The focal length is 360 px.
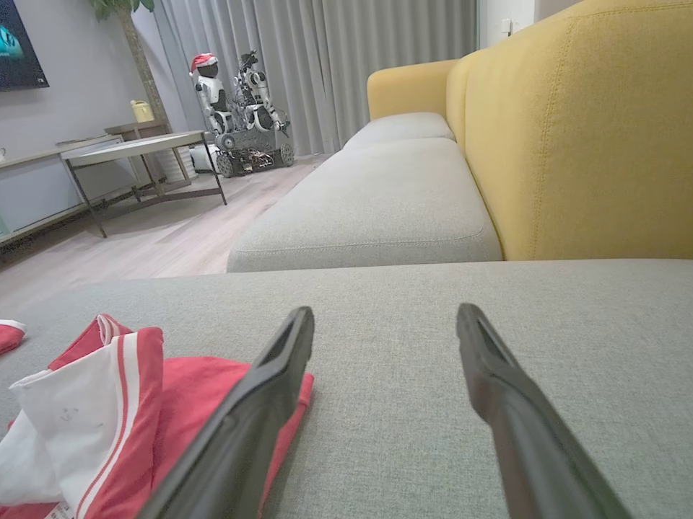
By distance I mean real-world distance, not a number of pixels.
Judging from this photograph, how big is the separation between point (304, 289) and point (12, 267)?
2362mm

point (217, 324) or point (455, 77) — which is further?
point (455, 77)

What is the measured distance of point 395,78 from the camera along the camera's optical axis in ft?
9.109

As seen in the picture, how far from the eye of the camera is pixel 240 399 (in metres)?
0.074

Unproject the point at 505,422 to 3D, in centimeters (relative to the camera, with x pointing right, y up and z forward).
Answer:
(3.4, -3.5, 7.0)

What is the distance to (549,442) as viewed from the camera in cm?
6.0

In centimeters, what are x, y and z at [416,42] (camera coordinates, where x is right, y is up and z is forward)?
(65.3, 202.2, 340.2)

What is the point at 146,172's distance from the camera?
9.533ft

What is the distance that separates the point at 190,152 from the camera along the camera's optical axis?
12.081ft

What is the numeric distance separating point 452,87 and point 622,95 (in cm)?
178.1

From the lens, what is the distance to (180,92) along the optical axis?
13.301 feet

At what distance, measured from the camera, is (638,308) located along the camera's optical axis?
1.031ft

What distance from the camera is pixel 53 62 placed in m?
2.733

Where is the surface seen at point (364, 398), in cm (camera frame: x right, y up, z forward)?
(1.4, -10.9, 26.9)

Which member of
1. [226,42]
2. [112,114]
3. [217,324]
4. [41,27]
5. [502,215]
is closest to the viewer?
[217,324]

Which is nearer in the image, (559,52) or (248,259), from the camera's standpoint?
(559,52)

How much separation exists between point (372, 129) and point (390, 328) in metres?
2.075

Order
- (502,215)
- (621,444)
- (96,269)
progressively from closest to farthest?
(621,444) → (502,215) → (96,269)

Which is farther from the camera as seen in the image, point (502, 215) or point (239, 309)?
point (502, 215)

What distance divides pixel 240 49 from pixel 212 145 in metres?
0.994

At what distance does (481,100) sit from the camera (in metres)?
0.981

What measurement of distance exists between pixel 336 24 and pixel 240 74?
39.97 inches

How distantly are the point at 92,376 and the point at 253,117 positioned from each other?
3.655 meters
